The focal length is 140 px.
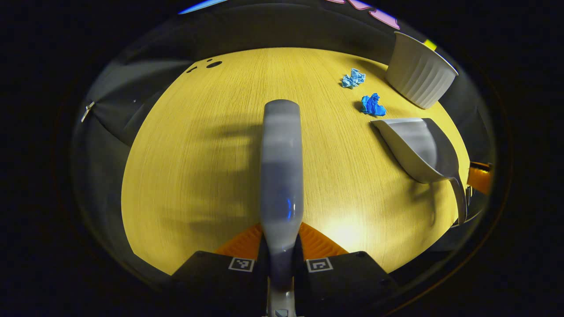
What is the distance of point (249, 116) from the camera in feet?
0.681

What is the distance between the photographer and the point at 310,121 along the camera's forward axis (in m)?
0.202

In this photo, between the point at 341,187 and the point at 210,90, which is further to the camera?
the point at 210,90

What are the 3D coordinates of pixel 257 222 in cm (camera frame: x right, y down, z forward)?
(-2.7, 8.0, 14.8)

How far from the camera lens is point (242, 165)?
17.5 cm

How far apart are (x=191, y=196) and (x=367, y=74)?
0.520 meters

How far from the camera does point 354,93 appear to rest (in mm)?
233

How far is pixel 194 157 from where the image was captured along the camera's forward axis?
0.180 m

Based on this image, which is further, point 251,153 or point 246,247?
point 251,153

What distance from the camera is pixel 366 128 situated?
0.650ft

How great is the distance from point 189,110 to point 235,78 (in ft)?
0.435

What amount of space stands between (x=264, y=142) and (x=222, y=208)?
0.109 metres

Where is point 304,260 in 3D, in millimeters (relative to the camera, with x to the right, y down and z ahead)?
(15, 75, 70)

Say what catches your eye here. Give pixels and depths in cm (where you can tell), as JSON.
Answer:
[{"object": "small grey broom", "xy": [281, 163], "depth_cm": 10.7}, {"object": "dustpan", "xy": [419, 148]}]

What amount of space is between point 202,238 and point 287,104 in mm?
209

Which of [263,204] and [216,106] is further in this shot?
[216,106]

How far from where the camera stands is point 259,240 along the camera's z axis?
0.099 metres

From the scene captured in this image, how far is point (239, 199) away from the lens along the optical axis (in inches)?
6.25
